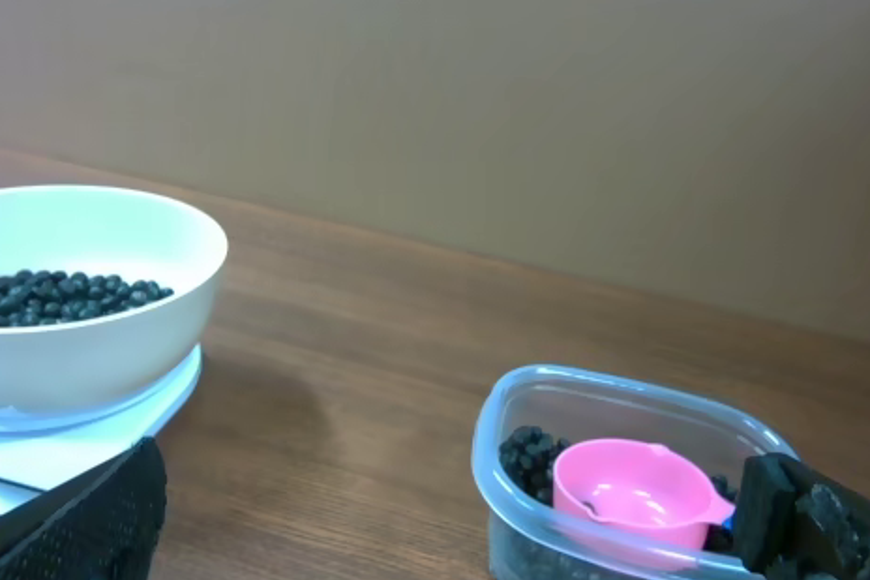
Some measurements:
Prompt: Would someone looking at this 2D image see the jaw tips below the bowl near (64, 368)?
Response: yes

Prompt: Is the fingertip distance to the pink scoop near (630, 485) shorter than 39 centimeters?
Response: yes

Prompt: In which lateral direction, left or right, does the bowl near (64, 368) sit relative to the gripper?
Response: left

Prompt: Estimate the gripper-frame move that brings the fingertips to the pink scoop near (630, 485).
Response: 3.4 inches right / 6.5 inches down / 6.5 inches forward

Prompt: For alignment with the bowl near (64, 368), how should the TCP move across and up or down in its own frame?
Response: 6.8 inches left / 3.2 inches down

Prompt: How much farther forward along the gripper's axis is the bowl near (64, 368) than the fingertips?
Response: ~5.7 inches

